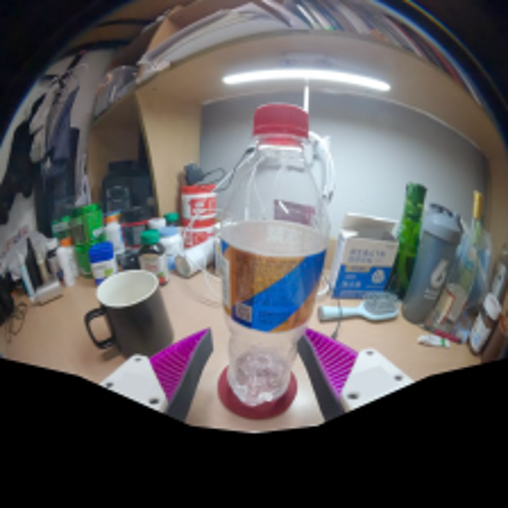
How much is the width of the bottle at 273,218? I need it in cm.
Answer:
5.0
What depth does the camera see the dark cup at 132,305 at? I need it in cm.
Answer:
18.0
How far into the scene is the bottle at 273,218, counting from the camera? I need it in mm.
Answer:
86
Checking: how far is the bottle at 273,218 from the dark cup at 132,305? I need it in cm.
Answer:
18.4
